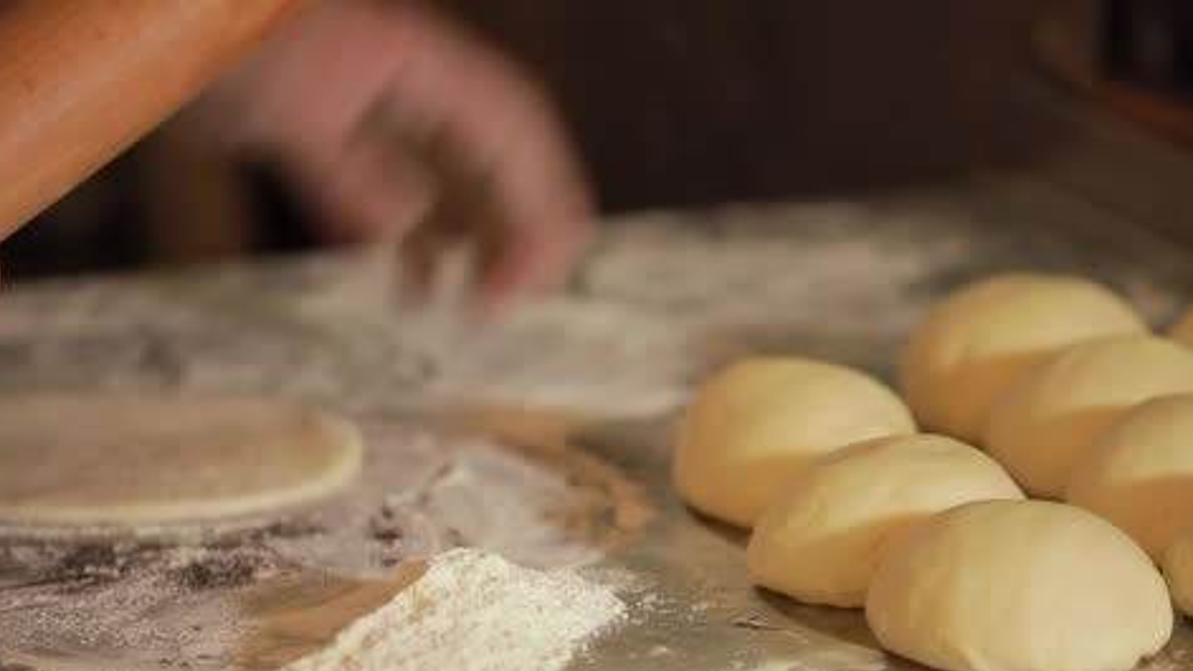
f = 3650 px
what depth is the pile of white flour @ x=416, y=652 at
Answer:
0.89 m.
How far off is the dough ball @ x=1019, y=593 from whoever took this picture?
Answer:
0.89 m.
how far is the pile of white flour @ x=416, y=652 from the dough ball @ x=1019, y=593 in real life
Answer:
0.15 m.
